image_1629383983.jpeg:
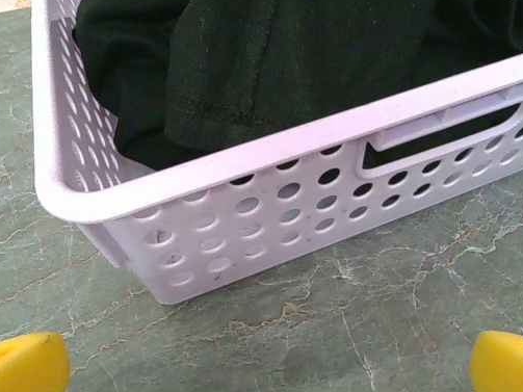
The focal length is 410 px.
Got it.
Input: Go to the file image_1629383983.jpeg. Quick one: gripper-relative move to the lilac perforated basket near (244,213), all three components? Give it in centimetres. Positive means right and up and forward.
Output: [-0.8, +1.0, +4.9]
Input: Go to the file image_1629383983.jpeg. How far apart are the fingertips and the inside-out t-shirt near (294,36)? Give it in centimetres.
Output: 11.7
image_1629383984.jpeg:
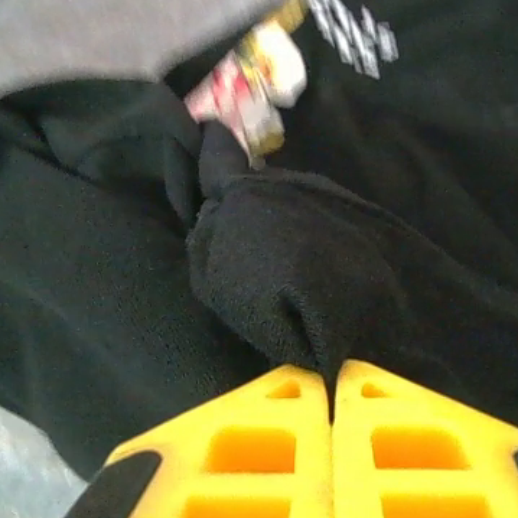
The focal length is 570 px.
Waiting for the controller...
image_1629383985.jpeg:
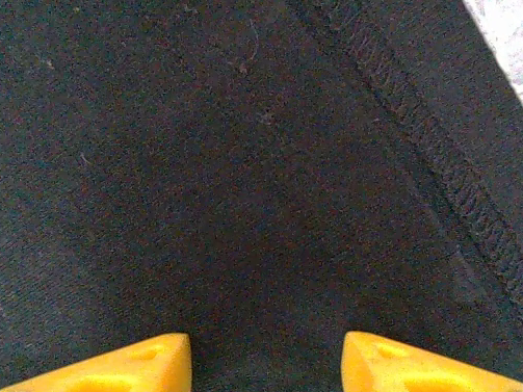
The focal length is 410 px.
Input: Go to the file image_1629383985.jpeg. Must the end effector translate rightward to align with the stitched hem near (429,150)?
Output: Yes
